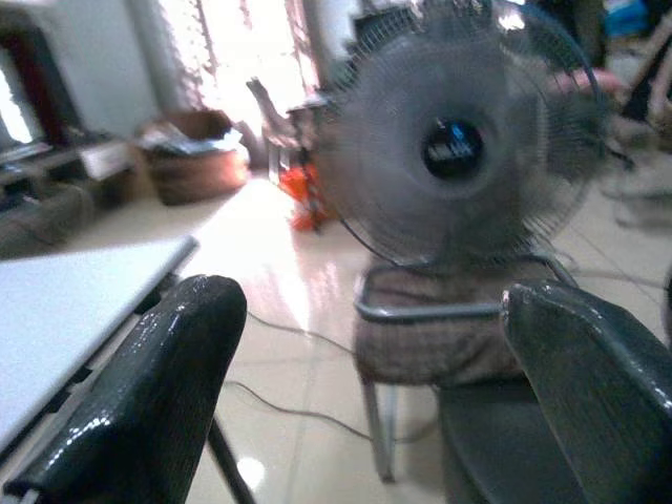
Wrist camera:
Of pixel <293, 453> and pixel <385, 237>, nearest the camera position is pixel <385, 237>.
Of pixel <370, 378> and pixel <509, 60>, nearest the camera position is pixel <509, 60>.
Of pixel <356, 65> and pixel <542, 347>, nearest the camera position is pixel <542, 347>.
The camera's distance to pixel <478, 339> comes out to 70 centimeters.
